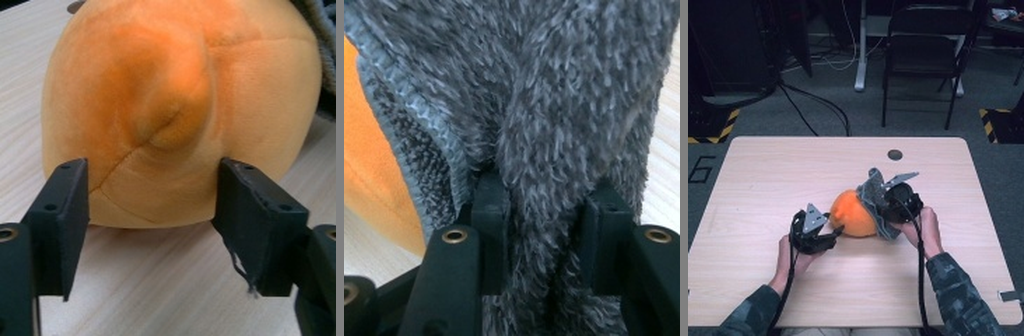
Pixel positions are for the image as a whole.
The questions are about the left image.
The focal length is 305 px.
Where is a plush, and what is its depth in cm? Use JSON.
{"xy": [182, 105], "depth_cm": 10.4}
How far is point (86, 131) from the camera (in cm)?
11.0
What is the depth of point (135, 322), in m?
0.139
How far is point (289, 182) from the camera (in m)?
0.182
